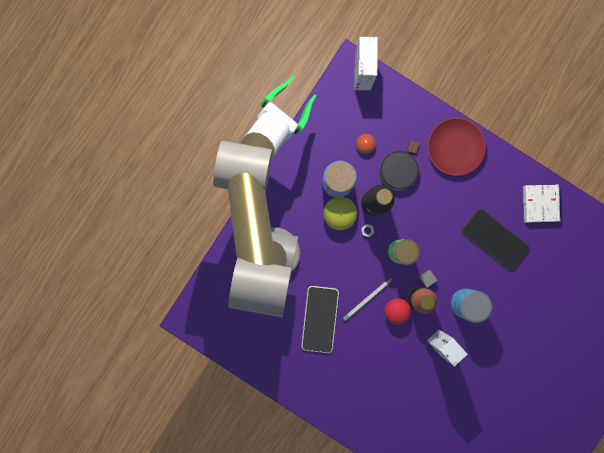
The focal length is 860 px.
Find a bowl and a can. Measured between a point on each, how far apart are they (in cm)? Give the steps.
Bowl: pixel (456, 146), depth ~ 190.6 cm
Can: pixel (404, 251), depth ~ 177.1 cm
Difference in the image plane ~ 26.4 cm
Depth difference = 190.6 - 177.1 = 13.5 cm
Straight-line distance = sqrt(difference in the image plane**2 + depth difference**2) = sqrt(26.4**2 + 13.5**2) = 29.7 cm
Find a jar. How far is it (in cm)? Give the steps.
Location: (339, 178)
Opposite edges: (339, 161), (339, 195)
Span in the image = 195 - 161 = 34 px
Real span ~ 7.0 cm
Distance from the camera = focal length * real span / span in the image = 860 * 7.0 / 34 = 177.1 cm
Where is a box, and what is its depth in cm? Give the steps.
Location: (541, 203)
Opposite edges: (541, 185), (541, 221)
Span in the image = 221 - 185 = 36 px
Real span ~ 7.9 cm
Distance from the camera = focal length * real span / span in the image = 860 * 7.9 / 36 = 188.7 cm
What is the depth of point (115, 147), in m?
2.631
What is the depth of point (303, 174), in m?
1.909
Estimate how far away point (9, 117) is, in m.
2.634
